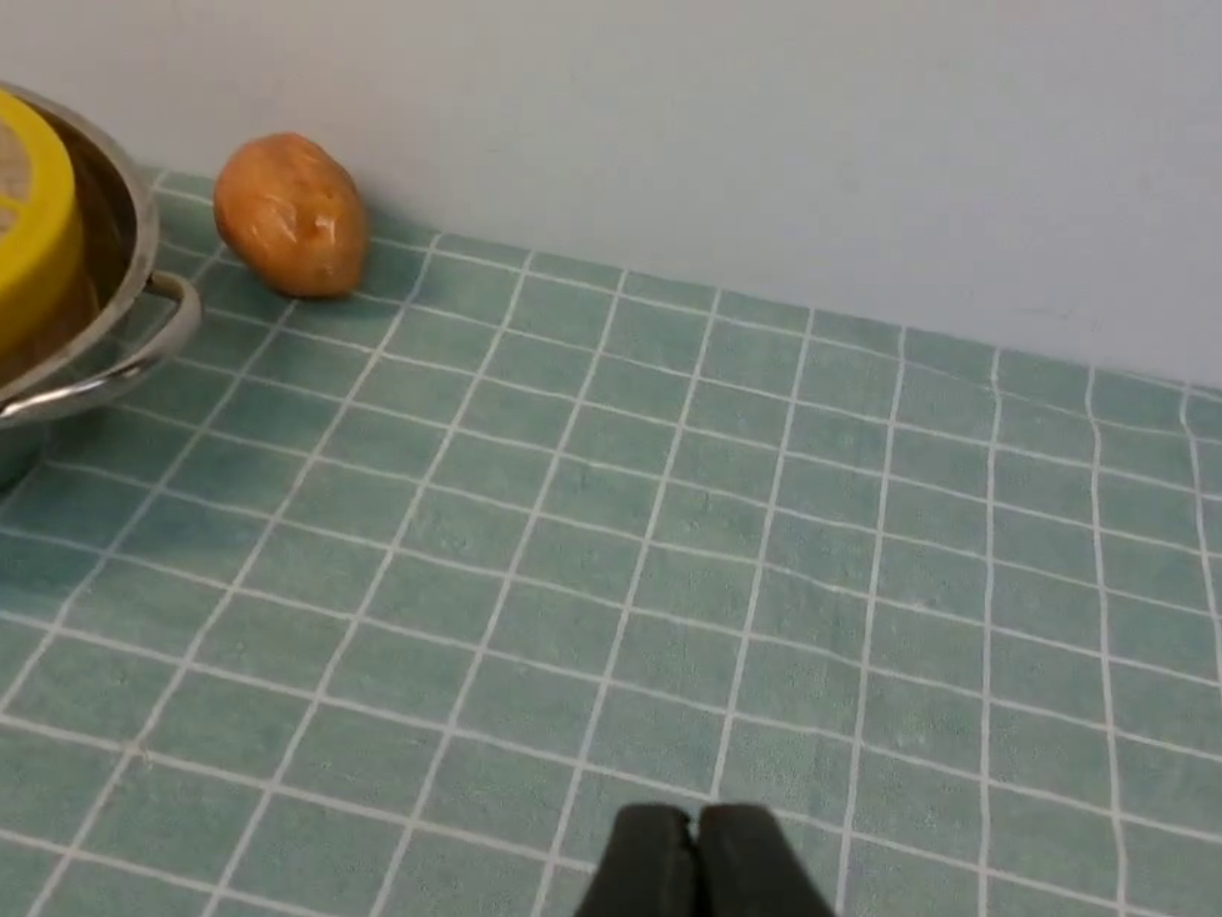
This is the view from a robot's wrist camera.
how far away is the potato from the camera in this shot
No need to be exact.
60 cm

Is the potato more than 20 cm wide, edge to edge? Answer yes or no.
no

